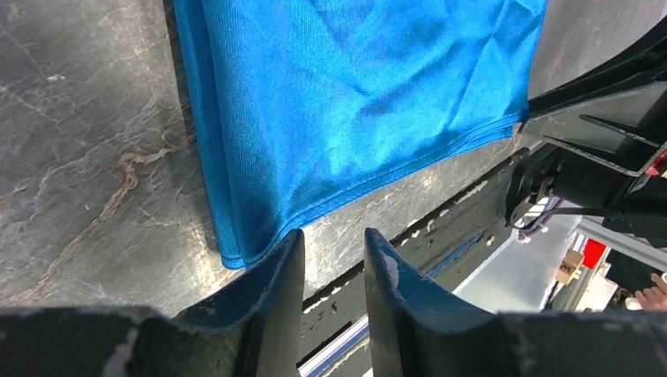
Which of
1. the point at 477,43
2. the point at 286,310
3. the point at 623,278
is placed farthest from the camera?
the point at 623,278

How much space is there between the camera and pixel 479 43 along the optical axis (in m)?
0.213

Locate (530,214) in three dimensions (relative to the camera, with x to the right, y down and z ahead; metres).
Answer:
(0.233, 0.030, 0.447)

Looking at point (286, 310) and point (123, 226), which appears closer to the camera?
point (286, 310)

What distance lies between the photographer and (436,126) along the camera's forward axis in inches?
8.56

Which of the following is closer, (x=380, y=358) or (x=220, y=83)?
(x=380, y=358)

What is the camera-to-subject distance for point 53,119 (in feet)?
0.323

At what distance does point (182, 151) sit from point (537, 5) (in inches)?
9.18

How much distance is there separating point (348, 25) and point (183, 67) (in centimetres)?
6.6

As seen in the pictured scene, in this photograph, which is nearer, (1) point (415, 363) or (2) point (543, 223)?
(1) point (415, 363)

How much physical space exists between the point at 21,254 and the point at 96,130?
0.040 m

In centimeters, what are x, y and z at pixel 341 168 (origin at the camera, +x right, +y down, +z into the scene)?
(0.4, -0.9, 17.8)

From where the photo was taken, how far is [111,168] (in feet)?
0.371

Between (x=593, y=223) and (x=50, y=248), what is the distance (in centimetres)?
82.4

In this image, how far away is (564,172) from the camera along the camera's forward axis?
1.288ft

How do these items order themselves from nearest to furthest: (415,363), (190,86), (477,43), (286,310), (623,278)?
(415,363), (286,310), (190,86), (477,43), (623,278)

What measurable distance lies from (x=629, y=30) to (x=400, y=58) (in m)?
0.418

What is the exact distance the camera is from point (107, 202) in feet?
0.381

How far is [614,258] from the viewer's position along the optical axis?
4.009 ft

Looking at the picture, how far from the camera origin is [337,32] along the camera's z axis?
0.477 ft

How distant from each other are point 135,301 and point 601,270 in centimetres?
146.5

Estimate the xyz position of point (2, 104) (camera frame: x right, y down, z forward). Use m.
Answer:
(-0.078, -0.020, 0.090)

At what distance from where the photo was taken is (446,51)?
197mm
